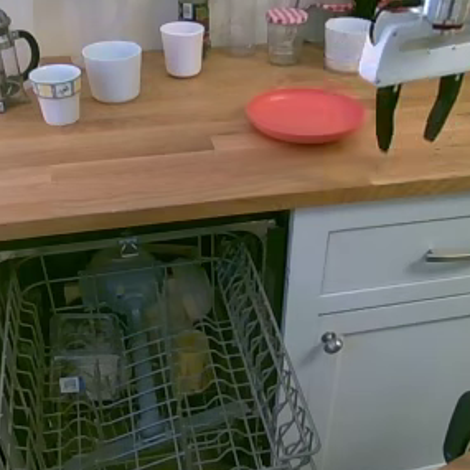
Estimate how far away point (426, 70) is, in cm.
78.9
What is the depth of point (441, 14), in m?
0.73
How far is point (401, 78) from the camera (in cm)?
77.7
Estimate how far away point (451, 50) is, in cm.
79.0
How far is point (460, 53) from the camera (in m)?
0.80
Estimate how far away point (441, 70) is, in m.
0.80
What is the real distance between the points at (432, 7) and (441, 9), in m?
0.009
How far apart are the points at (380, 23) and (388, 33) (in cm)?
1.6
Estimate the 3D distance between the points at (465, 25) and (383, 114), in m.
0.14
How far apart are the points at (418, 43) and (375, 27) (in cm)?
6.6
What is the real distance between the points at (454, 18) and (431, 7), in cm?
3.0
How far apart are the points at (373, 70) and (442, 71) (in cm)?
11.4
